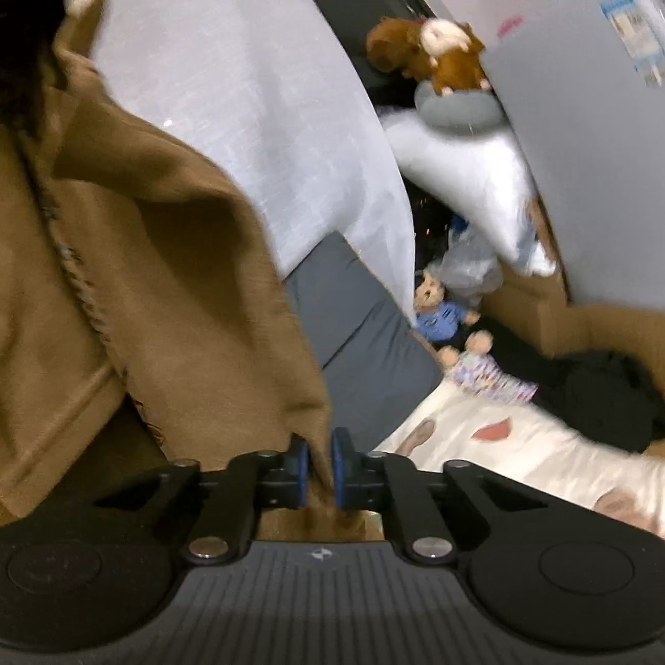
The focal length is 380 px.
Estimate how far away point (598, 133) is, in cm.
43.8
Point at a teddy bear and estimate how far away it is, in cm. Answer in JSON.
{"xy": [444, 312], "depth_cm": 95.8}
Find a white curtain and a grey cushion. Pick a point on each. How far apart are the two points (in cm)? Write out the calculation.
White curtain: at (275, 128), depth ~ 79.3 cm
Grey cushion: at (368, 352), depth ~ 82.6 cm
Difference across the image ~ 57.7 cm
Depth difference = 82.6 - 79.3 = 3.3 cm
Straight-line distance = sqrt(difference across the image**2 + depth difference**2) = sqrt(57.7**2 + 3.3**2) = 57.8 cm
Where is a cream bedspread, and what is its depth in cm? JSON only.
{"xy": [556, 460], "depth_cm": 58.5}
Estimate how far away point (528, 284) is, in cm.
75.3
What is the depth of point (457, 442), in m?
0.721
